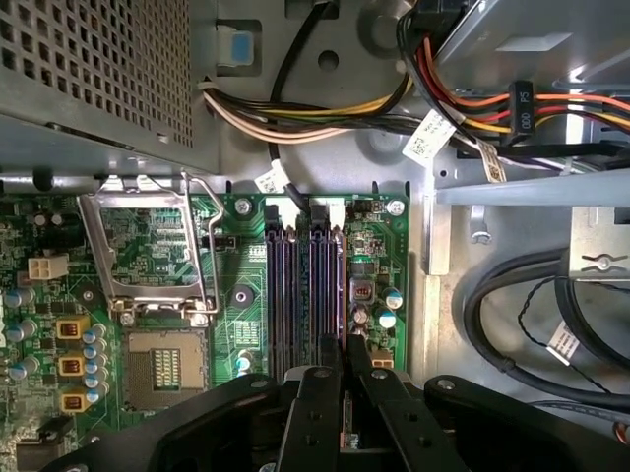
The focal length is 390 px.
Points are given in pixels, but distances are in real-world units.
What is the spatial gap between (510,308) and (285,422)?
0.15m

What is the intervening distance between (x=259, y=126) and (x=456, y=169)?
9.6 centimetres

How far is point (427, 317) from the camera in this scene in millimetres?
203

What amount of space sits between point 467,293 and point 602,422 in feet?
0.32

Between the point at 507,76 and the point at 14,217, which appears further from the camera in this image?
the point at 14,217

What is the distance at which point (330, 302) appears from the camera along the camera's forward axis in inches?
7.06

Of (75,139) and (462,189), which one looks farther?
(462,189)

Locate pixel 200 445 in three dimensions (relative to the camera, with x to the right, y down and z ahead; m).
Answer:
(-0.027, 0.048, 0.091)

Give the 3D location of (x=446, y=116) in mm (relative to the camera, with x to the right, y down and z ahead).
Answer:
(48, -46, 143)

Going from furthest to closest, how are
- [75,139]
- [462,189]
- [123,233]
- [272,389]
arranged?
[123,233] → [462,189] → [272,389] → [75,139]

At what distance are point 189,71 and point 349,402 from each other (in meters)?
0.14

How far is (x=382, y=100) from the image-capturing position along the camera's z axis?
0.18m

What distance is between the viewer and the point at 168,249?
0.612 ft

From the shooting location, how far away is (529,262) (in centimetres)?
19.2

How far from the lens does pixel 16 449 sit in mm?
195

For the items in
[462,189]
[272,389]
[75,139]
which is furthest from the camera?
[462,189]

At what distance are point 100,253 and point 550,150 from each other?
0.20 m

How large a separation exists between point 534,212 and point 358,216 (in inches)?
3.61

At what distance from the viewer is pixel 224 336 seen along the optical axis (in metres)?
0.19

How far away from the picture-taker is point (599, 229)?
0.469 ft

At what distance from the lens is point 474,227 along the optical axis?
18.4 centimetres

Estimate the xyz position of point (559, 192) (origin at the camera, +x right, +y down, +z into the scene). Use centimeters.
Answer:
(5.7, -1.1, 9.0)

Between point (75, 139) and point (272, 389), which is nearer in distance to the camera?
point (75, 139)
